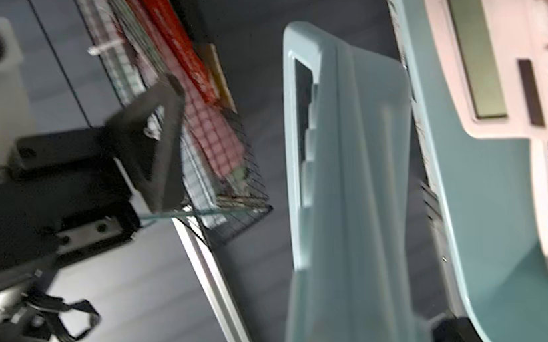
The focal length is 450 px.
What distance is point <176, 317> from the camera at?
78.2 cm.
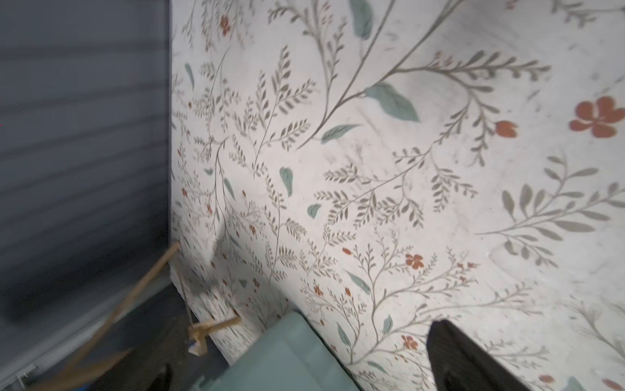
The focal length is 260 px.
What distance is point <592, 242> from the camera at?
13.3 cm.
